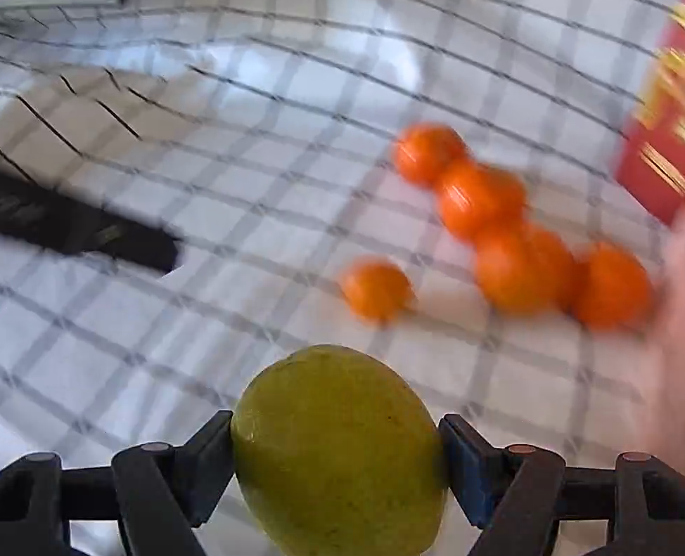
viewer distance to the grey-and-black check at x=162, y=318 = 237 millimetres
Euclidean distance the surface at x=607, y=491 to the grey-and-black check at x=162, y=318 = 209 millimetres
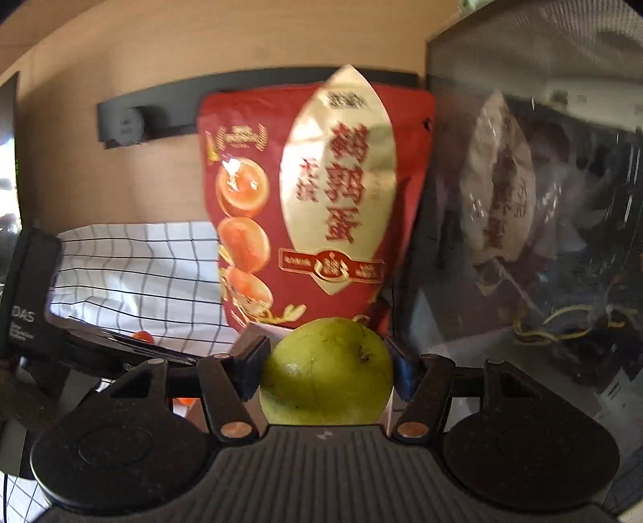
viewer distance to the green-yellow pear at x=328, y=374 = 101 millimetres
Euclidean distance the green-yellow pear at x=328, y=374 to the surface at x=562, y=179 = 196 millimetres
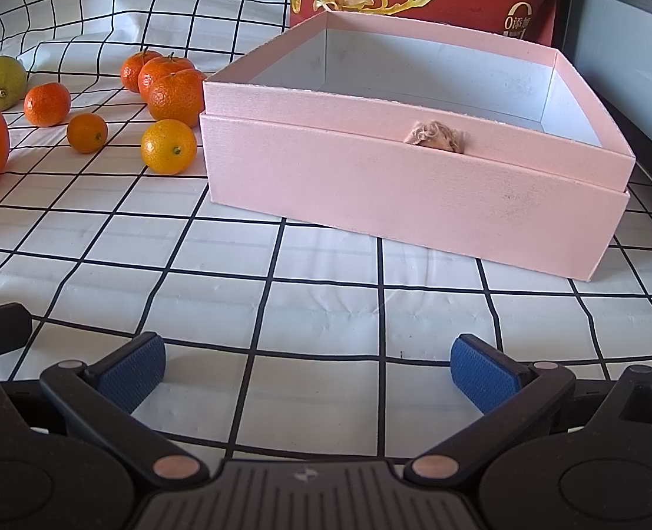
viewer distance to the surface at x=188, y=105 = 273 millimetres
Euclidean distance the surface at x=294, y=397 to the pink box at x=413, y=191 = 100 millimetres
